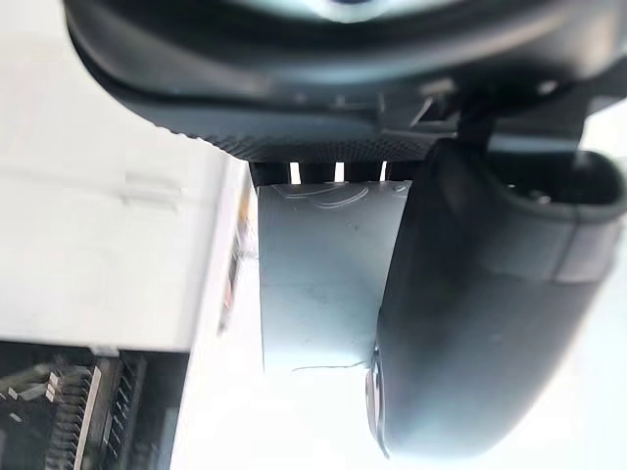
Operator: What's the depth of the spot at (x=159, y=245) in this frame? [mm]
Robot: Around 788 millimeters
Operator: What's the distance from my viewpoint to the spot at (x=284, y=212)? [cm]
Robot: Around 10 centimeters
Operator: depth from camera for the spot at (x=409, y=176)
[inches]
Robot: Around 4 inches
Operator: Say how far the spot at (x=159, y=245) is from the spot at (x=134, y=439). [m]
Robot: Around 0.49 meters
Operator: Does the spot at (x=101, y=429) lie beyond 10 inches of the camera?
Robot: Yes
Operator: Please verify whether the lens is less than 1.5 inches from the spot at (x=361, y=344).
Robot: No
